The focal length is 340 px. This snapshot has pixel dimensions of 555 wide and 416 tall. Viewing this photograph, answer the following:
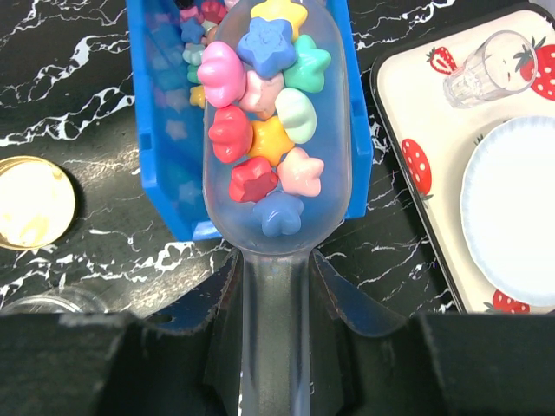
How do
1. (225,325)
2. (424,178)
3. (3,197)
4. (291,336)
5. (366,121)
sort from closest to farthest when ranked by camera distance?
(225,325), (291,336), (366,121), (3,197), (424,178)

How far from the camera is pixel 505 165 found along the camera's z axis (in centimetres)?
38.1

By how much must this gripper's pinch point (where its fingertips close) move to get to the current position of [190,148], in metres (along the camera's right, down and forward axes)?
(-0.077, -0.074, 0.146)

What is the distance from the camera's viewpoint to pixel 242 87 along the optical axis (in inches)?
5.26

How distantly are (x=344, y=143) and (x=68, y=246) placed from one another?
298 mm

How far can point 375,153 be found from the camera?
1.252ft

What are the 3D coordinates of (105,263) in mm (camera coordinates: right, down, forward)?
(-170, 50, 326)

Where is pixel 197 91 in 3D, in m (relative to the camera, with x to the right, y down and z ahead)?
(-0.080, -0.115, 0.322)

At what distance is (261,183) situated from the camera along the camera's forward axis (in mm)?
141

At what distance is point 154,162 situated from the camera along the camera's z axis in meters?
0.222

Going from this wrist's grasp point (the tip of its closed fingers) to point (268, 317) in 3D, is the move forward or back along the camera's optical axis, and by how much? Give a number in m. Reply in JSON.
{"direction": "back", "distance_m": 0.021}

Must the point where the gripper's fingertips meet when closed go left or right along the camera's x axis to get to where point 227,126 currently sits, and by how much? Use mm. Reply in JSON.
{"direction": "left", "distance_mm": 19}

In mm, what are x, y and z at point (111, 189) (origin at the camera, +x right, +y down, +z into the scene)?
(-166, -22, 330)

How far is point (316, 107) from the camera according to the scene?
0.143 meters

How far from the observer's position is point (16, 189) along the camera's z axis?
314mm

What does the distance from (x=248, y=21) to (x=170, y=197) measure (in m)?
0.134

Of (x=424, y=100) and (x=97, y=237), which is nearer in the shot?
(x=97, y=237)

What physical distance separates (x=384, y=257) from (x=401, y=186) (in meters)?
0.083

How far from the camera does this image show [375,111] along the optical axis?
1.257 ft

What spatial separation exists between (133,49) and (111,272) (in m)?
0.205

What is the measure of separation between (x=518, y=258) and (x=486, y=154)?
12.3cm

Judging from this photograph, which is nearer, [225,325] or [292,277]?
[225,325]

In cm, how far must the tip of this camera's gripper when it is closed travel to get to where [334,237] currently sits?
22.8

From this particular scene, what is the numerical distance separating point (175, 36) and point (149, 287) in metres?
0.235

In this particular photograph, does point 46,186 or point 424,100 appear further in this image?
point 424,100

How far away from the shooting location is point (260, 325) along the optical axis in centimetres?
12.8

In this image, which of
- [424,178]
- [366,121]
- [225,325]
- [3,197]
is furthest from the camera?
[424,178]
